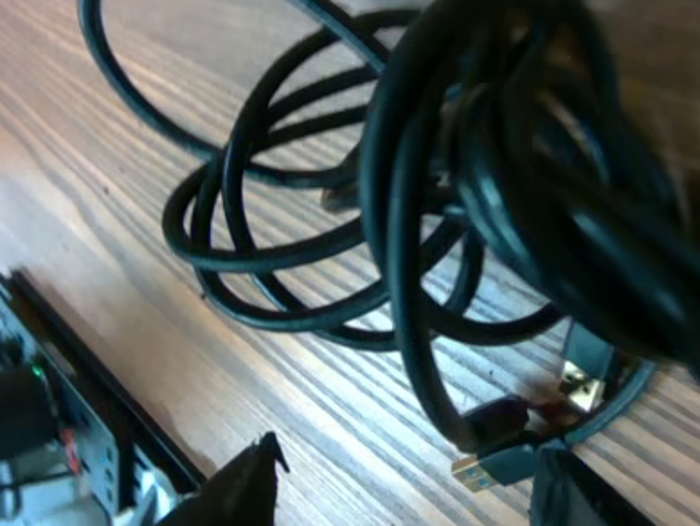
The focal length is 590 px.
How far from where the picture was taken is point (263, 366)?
0.28 metres

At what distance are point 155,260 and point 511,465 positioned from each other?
244 millimetres

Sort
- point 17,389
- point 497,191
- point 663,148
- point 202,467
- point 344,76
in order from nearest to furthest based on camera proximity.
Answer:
point 497,191, point 663,148, point 344,76, point 202,467, point 17,389

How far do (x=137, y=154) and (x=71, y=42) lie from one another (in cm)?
9.6

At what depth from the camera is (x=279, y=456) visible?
0.29 m

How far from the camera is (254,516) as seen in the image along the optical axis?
0.08 meters

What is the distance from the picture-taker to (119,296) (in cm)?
39.0

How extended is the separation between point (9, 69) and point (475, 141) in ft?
1.54

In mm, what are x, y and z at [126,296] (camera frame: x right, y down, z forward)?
(-138, 21, 381)

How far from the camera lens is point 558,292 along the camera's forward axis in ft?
0.29

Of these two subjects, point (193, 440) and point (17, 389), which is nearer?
point (193, 440)

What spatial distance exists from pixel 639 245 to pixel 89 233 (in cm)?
38.6

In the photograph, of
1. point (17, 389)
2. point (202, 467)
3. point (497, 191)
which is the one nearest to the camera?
point (497, 191)

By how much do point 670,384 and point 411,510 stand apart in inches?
4.80

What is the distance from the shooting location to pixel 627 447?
0.523 feet

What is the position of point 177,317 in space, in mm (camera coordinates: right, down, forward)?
(-95, 31, 339)

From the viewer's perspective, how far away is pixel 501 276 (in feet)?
0.59

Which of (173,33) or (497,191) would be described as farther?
(173,33)

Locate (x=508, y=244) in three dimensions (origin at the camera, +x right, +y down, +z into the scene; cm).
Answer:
(2.4, -0.3, 8.7)

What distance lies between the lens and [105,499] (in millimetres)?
394

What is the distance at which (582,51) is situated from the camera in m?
0.13

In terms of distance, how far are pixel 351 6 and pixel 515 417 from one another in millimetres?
147

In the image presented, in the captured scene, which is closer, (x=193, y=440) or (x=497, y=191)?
(x=497, y=191)
